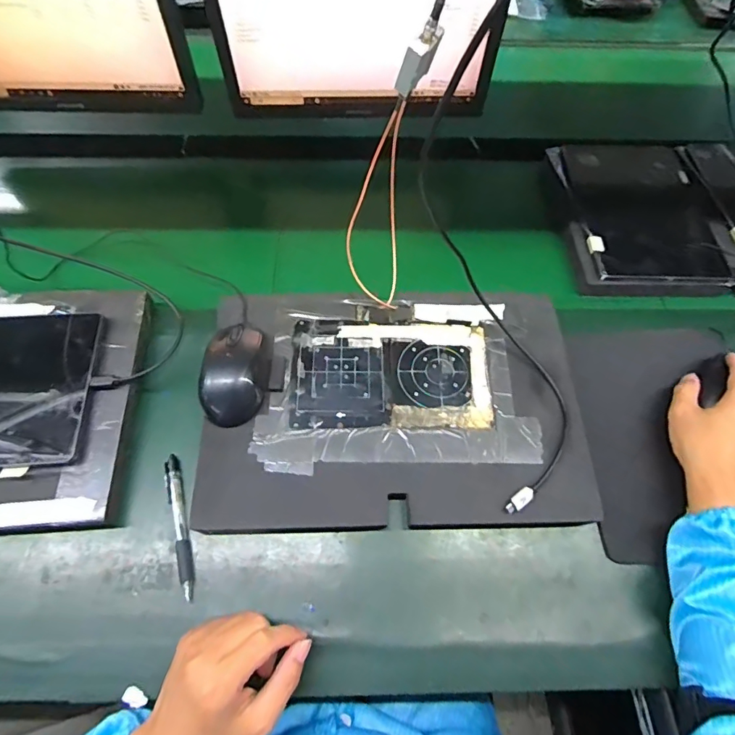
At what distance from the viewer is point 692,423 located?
45.0 centimetres

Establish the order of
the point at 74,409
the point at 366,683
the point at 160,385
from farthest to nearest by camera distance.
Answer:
the point at 160,385 > the point at 74,409 > the point at 366,683

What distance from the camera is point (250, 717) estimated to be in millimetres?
330

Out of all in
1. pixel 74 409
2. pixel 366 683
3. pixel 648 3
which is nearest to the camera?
pixel 366 683

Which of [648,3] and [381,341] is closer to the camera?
[381,341]

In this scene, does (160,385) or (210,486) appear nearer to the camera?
(210,486)

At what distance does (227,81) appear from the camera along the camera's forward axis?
0.617m

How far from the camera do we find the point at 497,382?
0.482 metres

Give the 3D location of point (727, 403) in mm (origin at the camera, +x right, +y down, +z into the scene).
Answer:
(352, 35, 442)

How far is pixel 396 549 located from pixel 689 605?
249 mm

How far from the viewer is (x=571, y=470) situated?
43.5cm

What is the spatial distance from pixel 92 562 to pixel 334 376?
0.934 feet

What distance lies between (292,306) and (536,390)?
28.5 centimetres

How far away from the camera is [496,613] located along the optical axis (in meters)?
0.407

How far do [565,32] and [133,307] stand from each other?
1.000 metres

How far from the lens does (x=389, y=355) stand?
1.625 feet

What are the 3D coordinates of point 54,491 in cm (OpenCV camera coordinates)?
(-29.0, 11.5, 41.9)

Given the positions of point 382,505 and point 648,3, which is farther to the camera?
point 648,3

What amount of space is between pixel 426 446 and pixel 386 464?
44 mm

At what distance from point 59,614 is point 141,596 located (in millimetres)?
67

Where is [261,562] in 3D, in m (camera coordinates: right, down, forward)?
(-0.099, 0.182, 0.421)

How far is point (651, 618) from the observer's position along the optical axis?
0.411 metres

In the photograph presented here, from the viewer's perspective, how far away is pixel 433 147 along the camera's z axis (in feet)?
2.655
